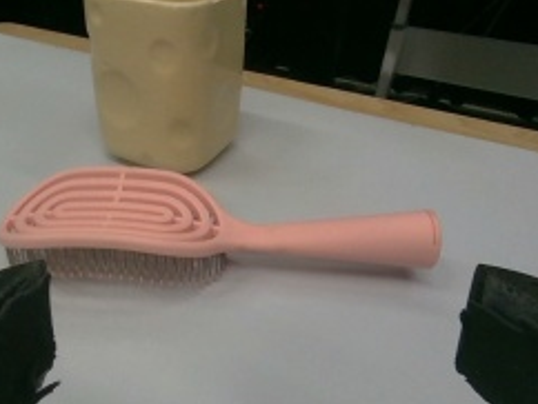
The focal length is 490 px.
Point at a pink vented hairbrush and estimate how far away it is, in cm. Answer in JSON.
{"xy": [116, 223], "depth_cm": 23.7}
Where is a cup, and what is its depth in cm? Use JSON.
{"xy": [165, 38], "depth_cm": 27.1}
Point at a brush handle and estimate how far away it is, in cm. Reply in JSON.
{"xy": [385, 238], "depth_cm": 23.8}
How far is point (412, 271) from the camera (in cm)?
26.3
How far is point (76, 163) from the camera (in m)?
0.35
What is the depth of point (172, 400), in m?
0.20
